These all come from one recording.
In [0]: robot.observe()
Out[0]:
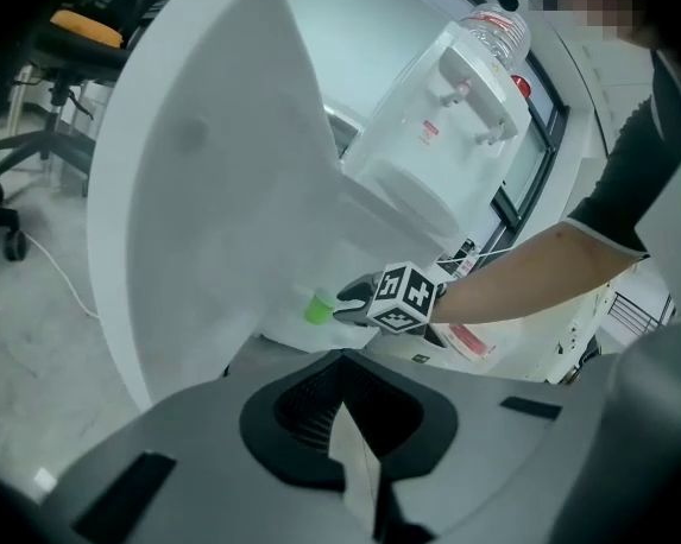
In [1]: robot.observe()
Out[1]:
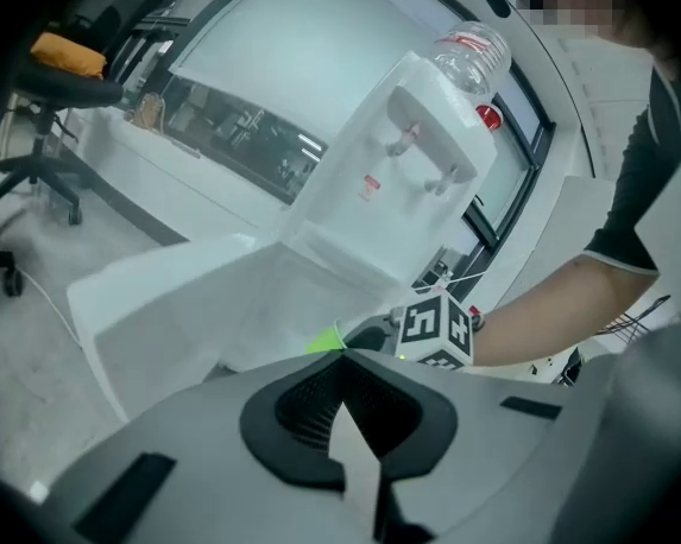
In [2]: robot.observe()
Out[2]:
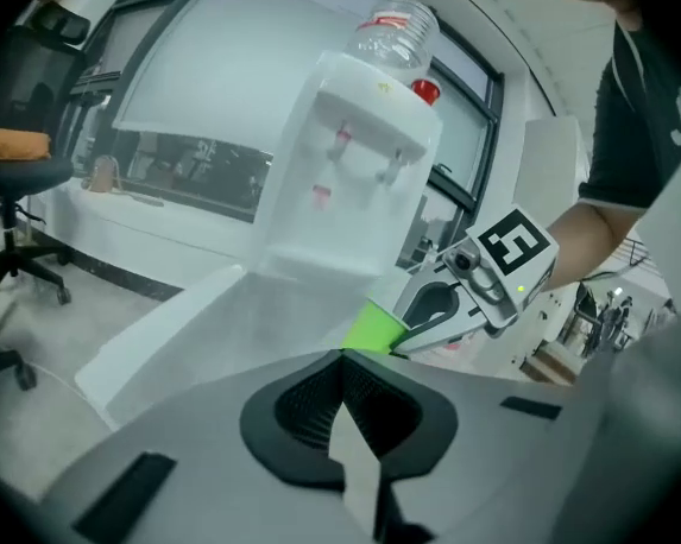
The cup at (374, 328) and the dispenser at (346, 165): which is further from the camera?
The dispenser

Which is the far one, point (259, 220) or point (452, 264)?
Point (259, 220)

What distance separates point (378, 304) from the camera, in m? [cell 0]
0.260 metres

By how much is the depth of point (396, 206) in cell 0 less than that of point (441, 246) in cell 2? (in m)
1.024 metres

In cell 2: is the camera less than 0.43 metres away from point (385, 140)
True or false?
True

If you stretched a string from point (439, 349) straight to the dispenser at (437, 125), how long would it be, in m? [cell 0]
0.558 metres

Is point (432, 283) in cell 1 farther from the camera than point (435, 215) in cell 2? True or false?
False

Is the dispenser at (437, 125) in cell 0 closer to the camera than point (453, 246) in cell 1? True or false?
True

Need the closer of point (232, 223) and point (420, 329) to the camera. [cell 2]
Point (420, 329)

